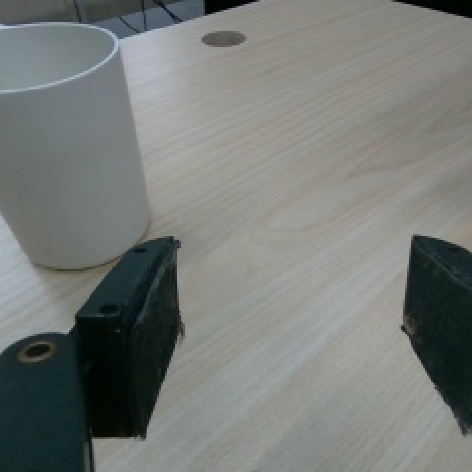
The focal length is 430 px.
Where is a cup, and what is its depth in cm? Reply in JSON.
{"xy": [14, 126], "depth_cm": 15.5}
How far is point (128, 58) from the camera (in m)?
0.428
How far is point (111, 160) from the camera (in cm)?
18.7
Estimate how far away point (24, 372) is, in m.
0.062
